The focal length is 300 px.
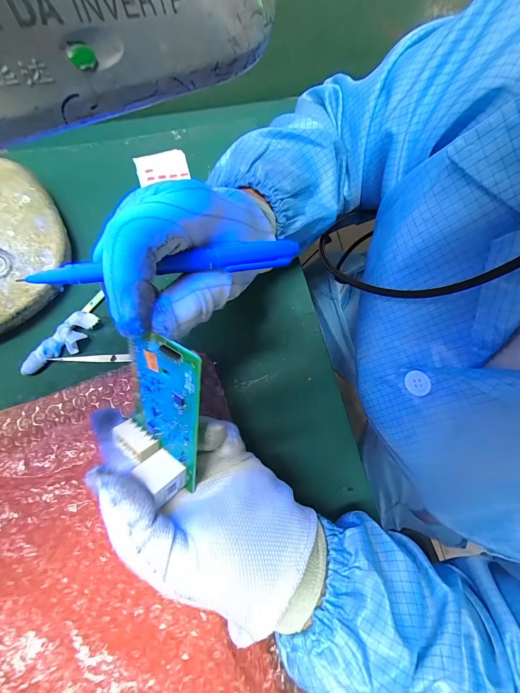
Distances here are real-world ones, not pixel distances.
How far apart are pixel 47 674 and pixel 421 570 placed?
26.2 centimetres

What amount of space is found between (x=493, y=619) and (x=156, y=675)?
9.01 inches

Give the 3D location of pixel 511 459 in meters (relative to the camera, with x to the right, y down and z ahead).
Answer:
(0.151, 0.068, 0.178)

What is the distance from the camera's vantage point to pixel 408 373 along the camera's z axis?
9.22 inches

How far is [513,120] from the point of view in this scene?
14.7 centimetres

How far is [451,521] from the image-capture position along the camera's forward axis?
22.1cm

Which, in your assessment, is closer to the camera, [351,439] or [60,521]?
[60,521]

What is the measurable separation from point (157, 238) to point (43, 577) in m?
0.255

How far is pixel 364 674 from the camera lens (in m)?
0.153

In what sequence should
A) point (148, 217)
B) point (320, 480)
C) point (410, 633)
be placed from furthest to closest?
point (320, 480) > point (410, 633) > point (148, 217)

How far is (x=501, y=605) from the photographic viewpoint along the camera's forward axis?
8.02 inches

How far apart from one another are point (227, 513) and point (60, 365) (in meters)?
0.212

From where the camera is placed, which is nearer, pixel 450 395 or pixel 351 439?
pixel 450 395

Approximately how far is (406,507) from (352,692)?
0.315 m

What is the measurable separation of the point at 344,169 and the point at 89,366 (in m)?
0.304

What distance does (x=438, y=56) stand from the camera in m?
0.197

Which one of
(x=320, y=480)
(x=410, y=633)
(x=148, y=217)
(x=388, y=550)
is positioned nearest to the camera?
(x=148, y=217)

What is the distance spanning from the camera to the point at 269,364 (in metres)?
0.287

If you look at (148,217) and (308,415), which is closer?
(148,217)

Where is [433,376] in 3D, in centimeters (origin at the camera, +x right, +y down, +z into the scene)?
(12.8, 2.2, 21.9)

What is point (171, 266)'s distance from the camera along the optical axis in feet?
0.489

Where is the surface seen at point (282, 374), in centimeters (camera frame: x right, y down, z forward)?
(2.2, 2.7, 28.6)

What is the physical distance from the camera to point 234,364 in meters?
0.284
